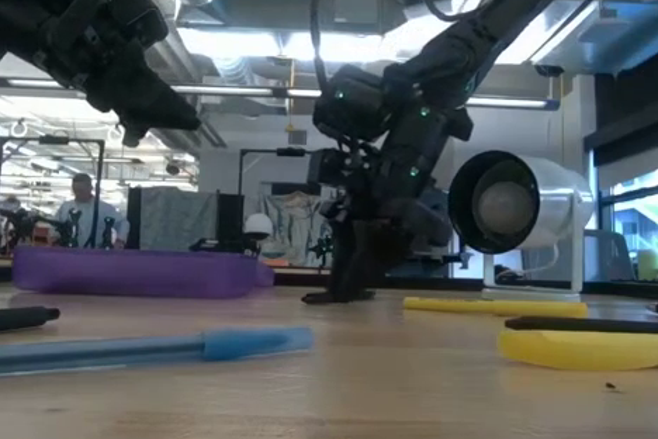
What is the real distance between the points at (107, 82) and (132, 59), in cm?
3.3
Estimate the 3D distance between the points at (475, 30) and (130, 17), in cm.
32.4
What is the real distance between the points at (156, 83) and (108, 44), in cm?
4.8
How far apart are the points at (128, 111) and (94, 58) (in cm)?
6.4
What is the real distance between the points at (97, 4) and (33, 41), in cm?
11.0
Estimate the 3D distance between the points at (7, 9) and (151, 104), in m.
0.156
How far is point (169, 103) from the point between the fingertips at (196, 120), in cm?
2.9
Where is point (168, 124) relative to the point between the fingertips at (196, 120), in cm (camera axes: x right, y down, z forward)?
-3.0, 0.2, 0.9
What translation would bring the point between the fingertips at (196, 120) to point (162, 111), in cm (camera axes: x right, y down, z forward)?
-2.4, -0.3, -2.1
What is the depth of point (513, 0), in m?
0.440
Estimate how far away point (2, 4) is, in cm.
41.1
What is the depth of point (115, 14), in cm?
36.8
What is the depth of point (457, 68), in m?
0.425
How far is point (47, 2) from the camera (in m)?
0.452
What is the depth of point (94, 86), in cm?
43.0
